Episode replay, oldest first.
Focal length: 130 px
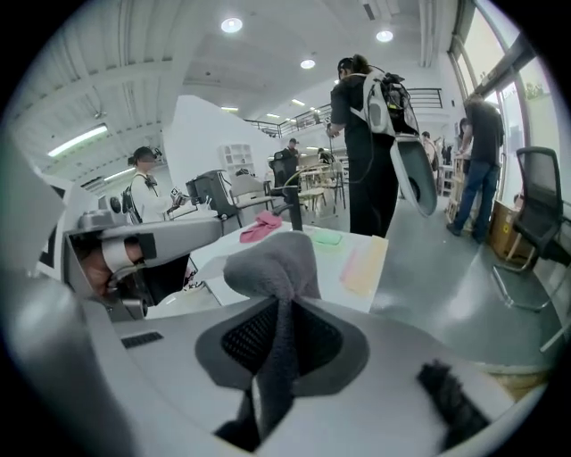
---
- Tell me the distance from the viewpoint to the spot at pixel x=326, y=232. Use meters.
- 0.44 metres.
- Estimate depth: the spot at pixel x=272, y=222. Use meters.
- 0.58 metres.
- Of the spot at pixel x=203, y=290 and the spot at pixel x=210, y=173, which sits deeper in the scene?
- The spot at pixel x=210, y=173.
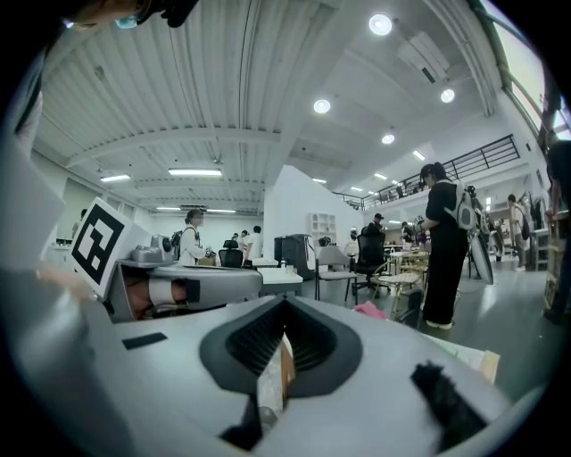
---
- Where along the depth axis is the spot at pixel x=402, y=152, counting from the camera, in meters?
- 4.27 metres.
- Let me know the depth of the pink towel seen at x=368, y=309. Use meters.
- 0.46 metres.
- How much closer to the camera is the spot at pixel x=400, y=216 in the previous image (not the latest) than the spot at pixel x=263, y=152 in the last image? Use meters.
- 0.66 metres.
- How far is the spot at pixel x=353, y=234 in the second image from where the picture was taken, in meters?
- 4.76 metres.
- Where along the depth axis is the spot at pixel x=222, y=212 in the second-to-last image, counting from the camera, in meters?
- 2.59 metres.
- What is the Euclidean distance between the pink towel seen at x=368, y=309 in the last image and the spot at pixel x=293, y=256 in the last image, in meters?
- 2.38 metres.
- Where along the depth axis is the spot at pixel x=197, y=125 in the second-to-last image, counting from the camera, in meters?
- 2.53 metres.
